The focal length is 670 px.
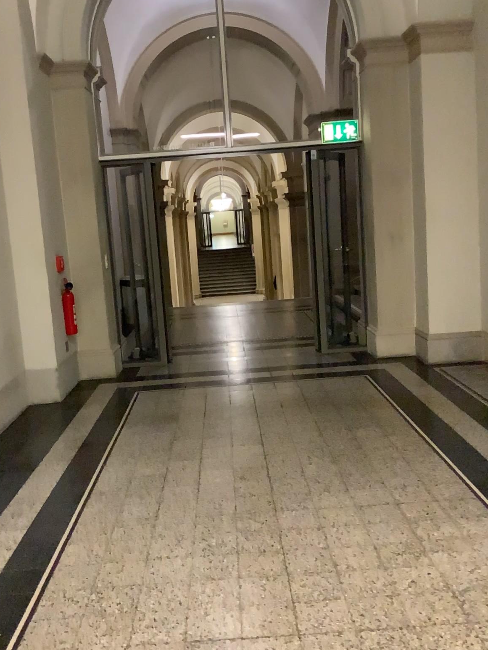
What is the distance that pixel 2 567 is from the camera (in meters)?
2.97

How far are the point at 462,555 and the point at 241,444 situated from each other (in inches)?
70.2

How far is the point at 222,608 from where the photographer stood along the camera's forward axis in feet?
8.47

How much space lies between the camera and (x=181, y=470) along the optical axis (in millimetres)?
3995

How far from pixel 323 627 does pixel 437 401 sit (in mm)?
2866

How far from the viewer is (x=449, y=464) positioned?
3.80 metres

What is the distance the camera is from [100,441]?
4588 millimetres

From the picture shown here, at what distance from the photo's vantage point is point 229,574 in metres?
2.83

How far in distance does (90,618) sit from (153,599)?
251mm

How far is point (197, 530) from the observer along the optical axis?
10.6 feet

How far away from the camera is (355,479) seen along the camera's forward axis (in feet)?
12.2

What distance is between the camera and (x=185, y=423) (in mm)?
4892

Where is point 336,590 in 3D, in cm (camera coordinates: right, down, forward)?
(36, 103, 267)

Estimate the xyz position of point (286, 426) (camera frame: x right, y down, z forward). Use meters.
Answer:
(0.29, 0.70, 4.71)

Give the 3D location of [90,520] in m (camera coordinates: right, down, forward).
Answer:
(-0.77, 0.98, 3.38)
